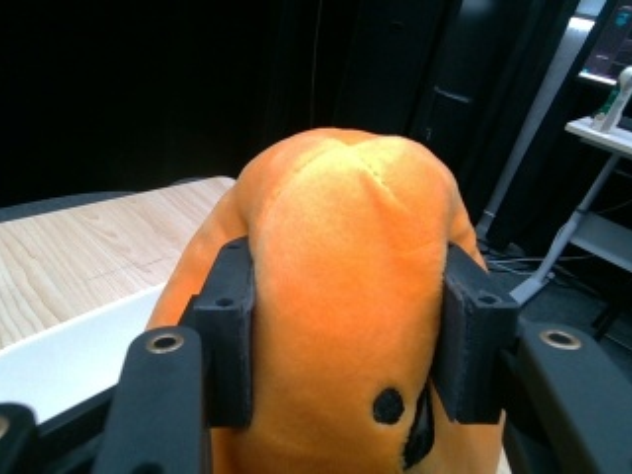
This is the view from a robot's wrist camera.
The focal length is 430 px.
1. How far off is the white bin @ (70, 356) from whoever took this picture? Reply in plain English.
The camera is separated from the white bin @ (70, 356) by 23.4 centimeters.
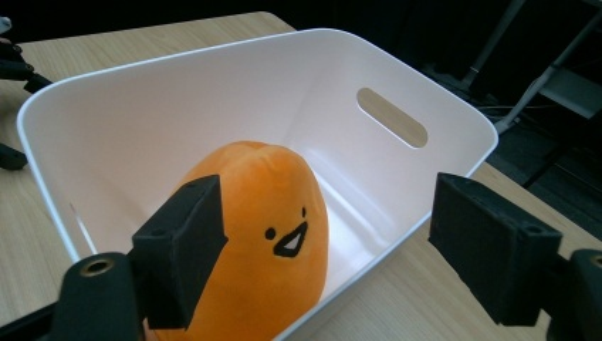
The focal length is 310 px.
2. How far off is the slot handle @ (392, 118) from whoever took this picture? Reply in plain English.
The camera is separated from the slot handle @ (392, 118) by 46.3 centimeters.
